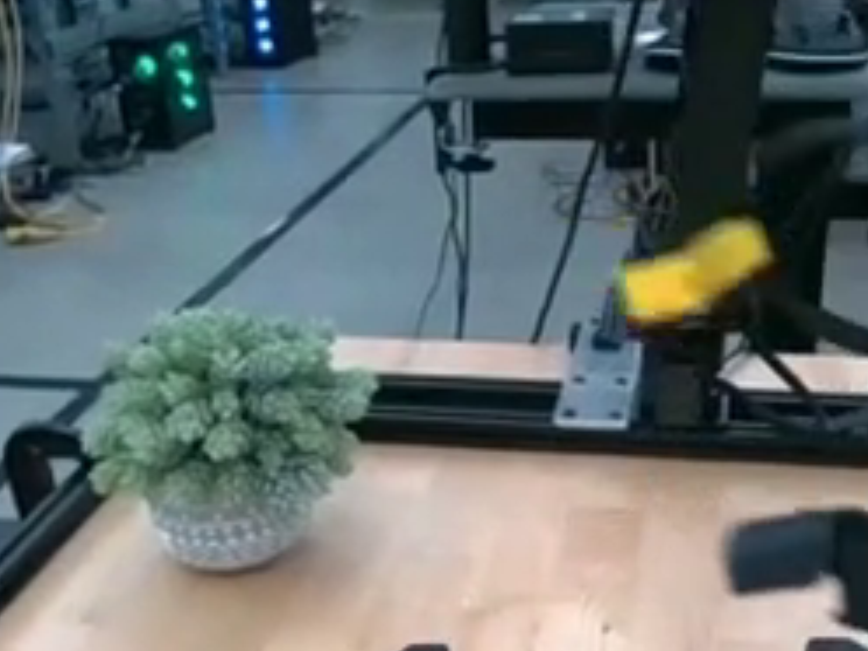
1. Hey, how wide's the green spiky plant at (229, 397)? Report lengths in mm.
132
